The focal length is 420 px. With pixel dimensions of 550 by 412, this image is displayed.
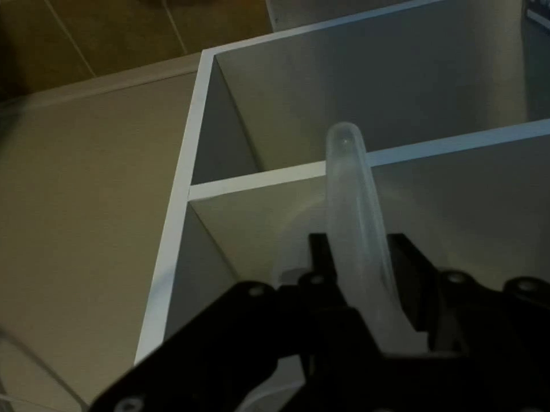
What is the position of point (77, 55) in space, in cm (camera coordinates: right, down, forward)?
(-57.8, -44.3, 125.2)

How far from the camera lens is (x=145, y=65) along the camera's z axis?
1282 mm

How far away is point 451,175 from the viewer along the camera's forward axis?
25.2 centimetres

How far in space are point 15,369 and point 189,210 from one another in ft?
2.091

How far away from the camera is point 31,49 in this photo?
4.044ft

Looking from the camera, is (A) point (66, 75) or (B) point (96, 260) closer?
(B) point (96, 260)

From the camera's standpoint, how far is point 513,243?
0.289 m

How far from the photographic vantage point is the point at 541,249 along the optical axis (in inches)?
11.50

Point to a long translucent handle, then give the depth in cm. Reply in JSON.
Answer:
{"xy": [349, 172], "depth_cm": 21.4}

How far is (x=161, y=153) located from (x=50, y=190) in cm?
27.8

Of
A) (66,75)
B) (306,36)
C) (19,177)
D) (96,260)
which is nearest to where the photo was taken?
(306,36)

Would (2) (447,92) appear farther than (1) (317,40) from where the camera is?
Yes

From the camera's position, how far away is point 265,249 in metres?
0.295

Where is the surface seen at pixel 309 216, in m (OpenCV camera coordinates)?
(0.023, 0.007, 0.277)

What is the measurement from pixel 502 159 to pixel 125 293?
2.229 ft

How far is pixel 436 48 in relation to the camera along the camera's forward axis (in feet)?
1.275

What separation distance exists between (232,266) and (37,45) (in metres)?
1.230

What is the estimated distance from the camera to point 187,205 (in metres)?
0.268
